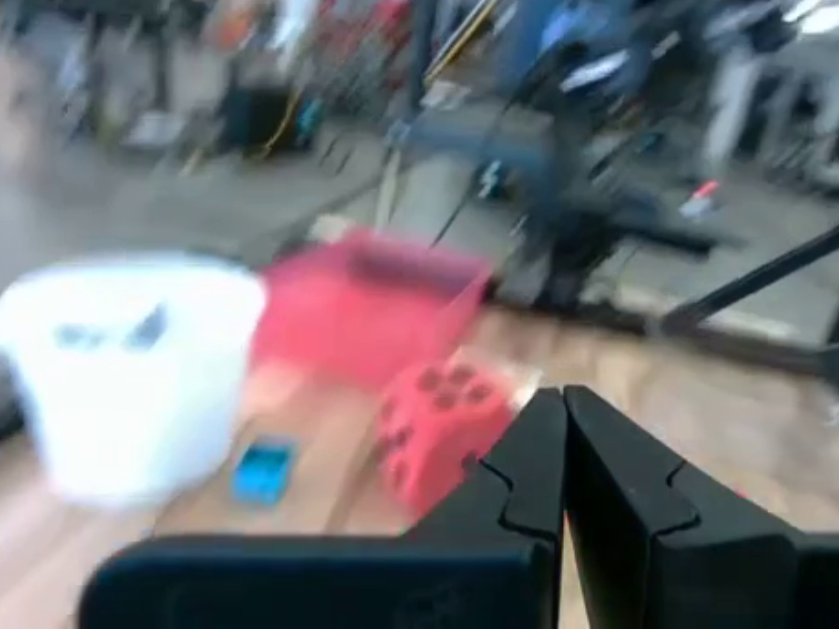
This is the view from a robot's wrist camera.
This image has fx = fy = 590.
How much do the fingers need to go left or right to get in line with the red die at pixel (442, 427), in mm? Left by 56 millimetres
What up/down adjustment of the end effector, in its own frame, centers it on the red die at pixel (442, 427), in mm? Down by 154 millimetres
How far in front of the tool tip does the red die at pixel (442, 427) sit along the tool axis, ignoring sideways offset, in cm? About 24.5 centimetres
